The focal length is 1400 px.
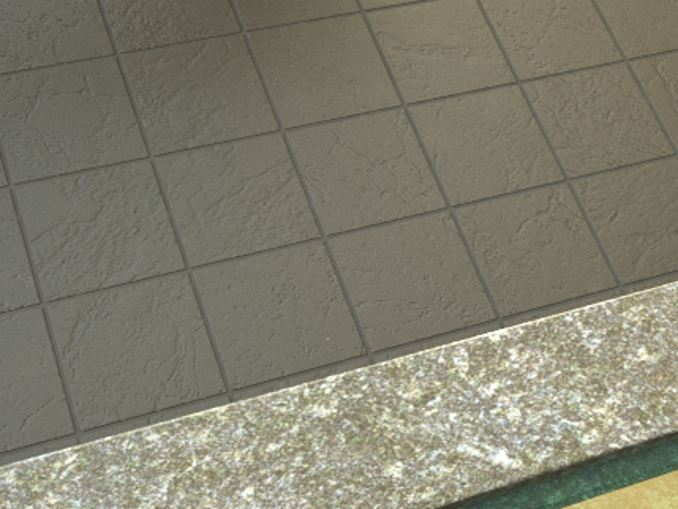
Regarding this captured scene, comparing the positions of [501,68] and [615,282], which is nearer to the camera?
[615,282]

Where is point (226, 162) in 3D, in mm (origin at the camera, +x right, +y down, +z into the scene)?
(-128, -107, 1638)

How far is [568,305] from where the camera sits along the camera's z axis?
5.19 ft

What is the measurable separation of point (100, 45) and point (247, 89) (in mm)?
182

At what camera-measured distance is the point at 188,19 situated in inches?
68.7

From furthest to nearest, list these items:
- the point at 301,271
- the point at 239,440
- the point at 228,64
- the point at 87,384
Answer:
the point at 228,64
the point at 301,271
the point at 87,384
the point at 239,440

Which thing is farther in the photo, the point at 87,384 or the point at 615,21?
the point at 615,21

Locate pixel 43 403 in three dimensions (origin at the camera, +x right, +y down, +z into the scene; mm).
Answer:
(-295, 150, 1459)

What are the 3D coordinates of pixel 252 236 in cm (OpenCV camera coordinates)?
(-10, -2, 159)

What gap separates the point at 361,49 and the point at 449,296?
363mm

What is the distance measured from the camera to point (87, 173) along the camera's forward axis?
5.29 feet

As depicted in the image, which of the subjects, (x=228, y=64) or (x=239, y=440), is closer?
(x=239, y=440)

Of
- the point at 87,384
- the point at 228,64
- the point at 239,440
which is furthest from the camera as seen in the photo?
the point at 228,64

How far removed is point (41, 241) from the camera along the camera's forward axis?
5.11 feet

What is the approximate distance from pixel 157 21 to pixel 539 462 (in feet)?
2.41

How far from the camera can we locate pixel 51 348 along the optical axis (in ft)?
4.90

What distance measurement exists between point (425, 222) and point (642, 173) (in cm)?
29

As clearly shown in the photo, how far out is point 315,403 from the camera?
1.40 metres

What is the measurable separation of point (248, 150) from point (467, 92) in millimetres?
286

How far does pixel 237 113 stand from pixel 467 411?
0.49 meters

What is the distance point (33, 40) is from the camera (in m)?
1.70

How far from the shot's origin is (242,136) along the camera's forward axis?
1659mm

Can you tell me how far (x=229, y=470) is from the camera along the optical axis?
1353 millimetres
